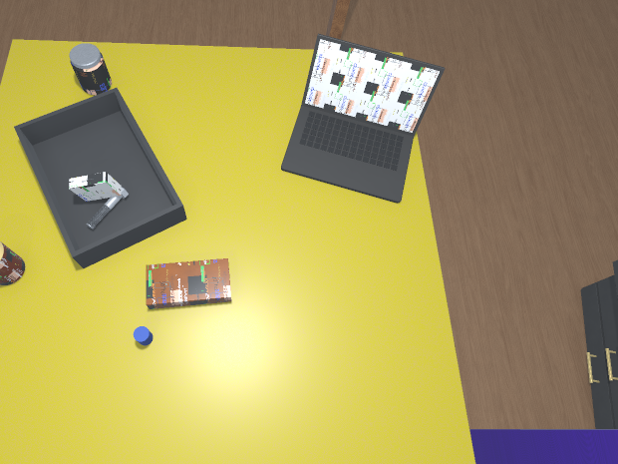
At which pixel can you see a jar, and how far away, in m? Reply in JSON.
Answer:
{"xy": [90, 69], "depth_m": 1.099}

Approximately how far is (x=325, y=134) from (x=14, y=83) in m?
0.849

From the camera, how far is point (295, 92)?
127.5cm

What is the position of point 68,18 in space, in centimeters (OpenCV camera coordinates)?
(-127.9, -113.6, 232.2)

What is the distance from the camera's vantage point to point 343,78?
117.4 centimetres

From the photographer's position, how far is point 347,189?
3.836ft

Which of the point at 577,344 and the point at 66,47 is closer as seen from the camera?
the point at 66,47

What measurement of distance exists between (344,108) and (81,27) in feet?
6.052

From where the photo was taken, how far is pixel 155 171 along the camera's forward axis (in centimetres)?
109.6

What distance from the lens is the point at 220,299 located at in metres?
0.985

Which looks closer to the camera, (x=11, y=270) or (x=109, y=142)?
(x=11, y=270)

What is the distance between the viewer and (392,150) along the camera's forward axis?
1.224 m

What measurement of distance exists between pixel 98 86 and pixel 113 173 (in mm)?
251

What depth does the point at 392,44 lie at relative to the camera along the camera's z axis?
2.544 m

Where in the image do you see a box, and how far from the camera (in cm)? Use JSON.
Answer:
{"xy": [95, 187], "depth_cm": 98.2}

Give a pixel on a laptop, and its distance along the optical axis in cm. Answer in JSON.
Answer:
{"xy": [360, 118], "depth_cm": 124.2}

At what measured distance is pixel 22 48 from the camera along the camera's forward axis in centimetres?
121.1

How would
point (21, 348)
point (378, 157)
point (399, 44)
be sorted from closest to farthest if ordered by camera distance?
1. point (21, 348)
2. point (378, 157)
3. point (399, 44)

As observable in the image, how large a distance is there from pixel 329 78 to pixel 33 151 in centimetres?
76.3

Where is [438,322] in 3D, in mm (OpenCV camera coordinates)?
(295, 208, 1063)
